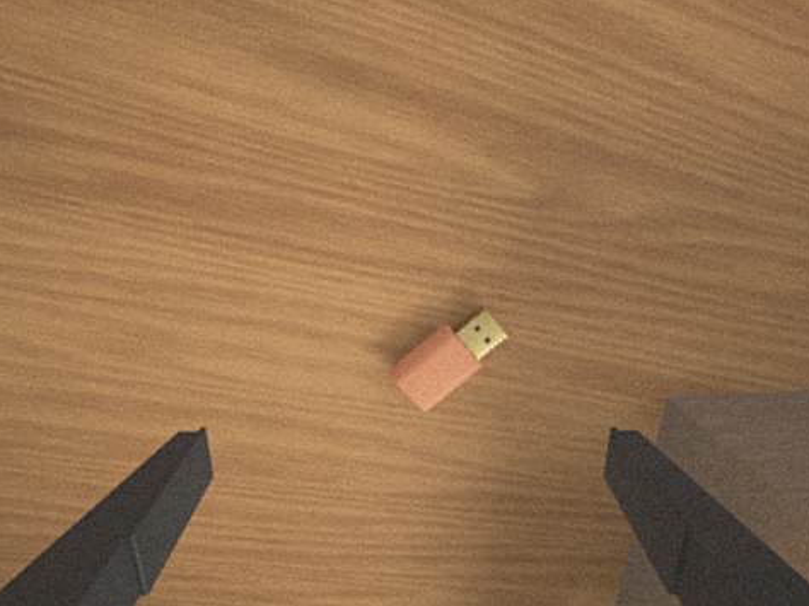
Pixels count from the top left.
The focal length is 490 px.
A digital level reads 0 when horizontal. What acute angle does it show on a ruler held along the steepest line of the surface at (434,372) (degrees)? 0°.
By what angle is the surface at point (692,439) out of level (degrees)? 90°.
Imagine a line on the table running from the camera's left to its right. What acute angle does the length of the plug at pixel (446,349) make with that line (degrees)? 40°.
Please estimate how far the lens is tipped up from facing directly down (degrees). 22°.
